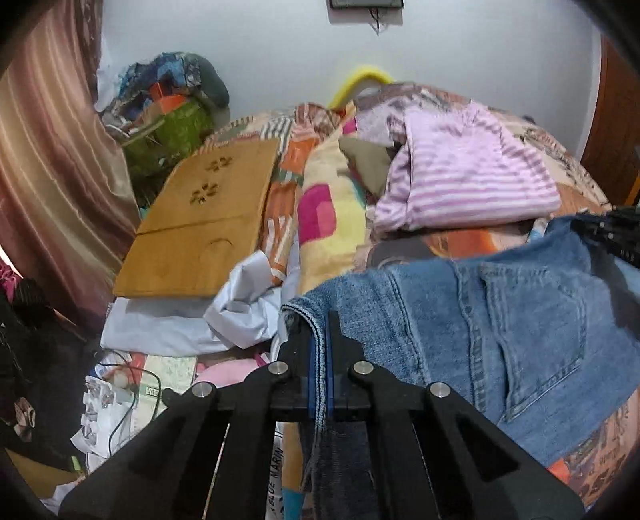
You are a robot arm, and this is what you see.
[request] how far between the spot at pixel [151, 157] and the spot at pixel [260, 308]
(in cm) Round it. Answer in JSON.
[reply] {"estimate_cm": 131}
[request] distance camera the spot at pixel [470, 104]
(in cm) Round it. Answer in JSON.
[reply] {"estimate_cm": 35}
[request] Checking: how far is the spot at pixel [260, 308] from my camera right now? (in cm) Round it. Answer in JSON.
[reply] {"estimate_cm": 34}
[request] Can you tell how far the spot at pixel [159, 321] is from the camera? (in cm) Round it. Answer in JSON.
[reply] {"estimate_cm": 41}
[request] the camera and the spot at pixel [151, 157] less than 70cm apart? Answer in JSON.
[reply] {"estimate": false}
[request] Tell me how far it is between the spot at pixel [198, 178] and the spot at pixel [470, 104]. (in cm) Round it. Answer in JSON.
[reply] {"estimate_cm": 66}
